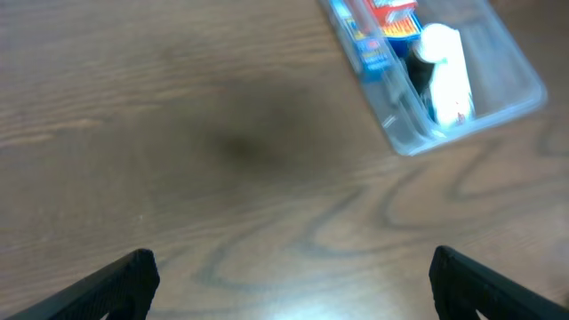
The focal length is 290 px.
Q: How far forward must the end effector still travel before its fingertips draw even with the container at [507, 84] in cm? Digits only.
A: 25.2
Q: Does reaching the container mean moving the hand left or right?
A: right
